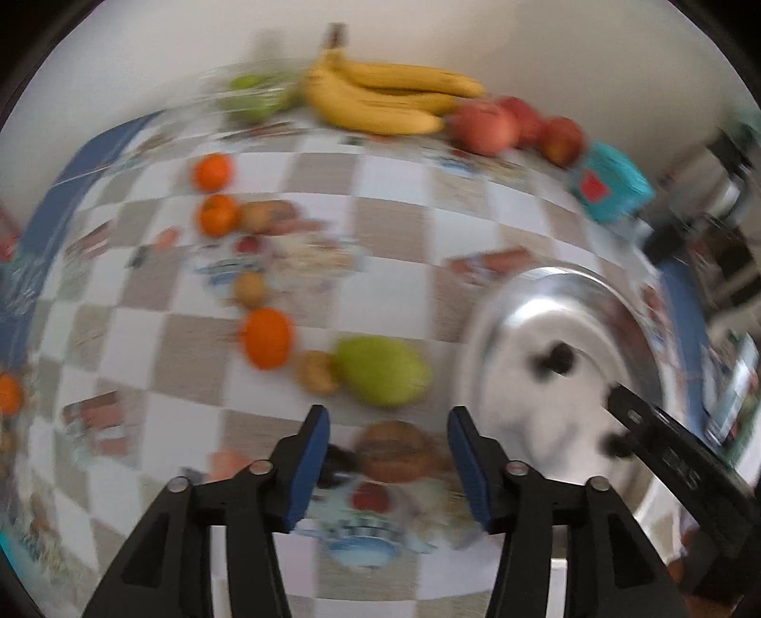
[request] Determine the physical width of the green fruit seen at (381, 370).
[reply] Approximately 3.8 centimetres
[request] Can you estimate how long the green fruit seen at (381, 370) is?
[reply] Approximately 5.4 centimetres
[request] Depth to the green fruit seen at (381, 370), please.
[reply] Approximately 15.4 centimetres
